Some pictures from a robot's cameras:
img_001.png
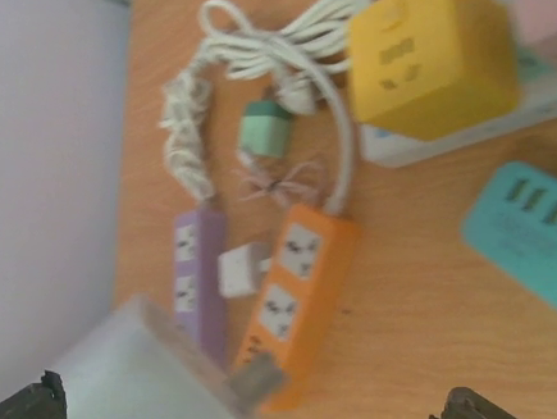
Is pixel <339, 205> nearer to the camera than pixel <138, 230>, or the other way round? Of pixel <138, 230> and pixel <339, 205>, the shallower in depth is pixel <339, 205>.
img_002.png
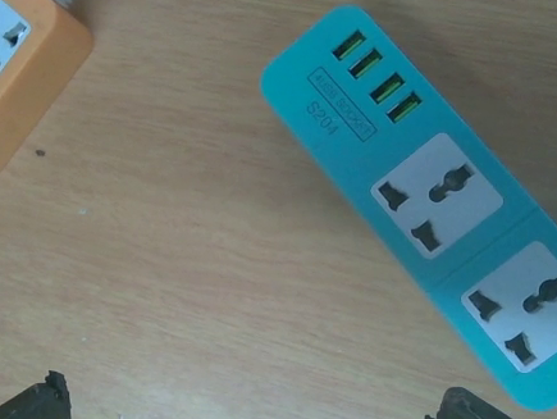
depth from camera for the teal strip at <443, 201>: Measured from the camera, the teal strip at <443, 201> is 0.181 m away.
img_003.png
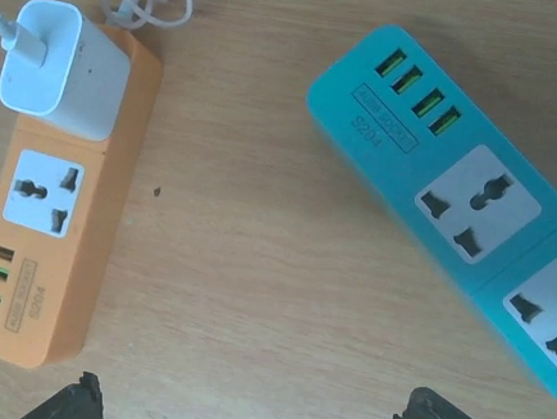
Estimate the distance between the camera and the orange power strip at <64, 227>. The orange power strip at <64, 227> sits 0.218 m from the camera.
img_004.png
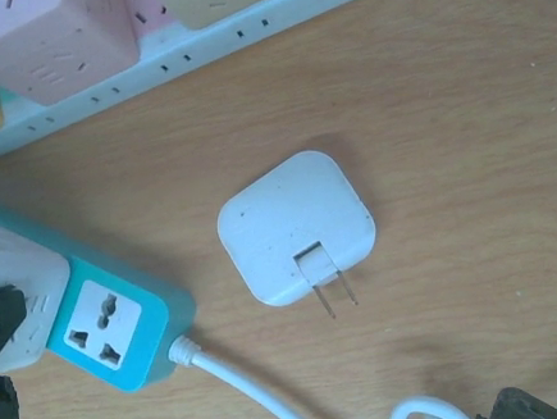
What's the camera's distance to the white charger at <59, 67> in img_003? The white charger at <59, 67> in img_003 appears at a camera distance of 0.179 m.
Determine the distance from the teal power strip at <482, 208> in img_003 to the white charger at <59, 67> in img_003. The segment joining the teal power strip at <482, 208> in img_003 and the white charger at <59, 67> in img_003 has a length of 0.163 m.
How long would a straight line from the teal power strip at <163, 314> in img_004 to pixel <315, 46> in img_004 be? In the real scene, the teal power strip at <163, 314> in img_004 and pixel <315, 46> in img_004 are separated by 0.149 m, point to point.
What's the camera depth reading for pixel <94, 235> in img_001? Pixel <94, 235> in img_001 lies at roughly 0.721 m from the camera.
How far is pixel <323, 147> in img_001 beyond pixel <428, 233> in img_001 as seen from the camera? Subtracting the depth of pixel <428, 233> in img_001 from that of pixel <323, 147> in img_001 gives 0.081 m.
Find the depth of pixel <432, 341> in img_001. The estimated depth of pixel <432, 341> in img_001 from the camera is 0.310 m.
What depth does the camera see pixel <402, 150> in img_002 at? From where the picture was taken, pixel <402, 150> in img_002 is about 0.185 m away.
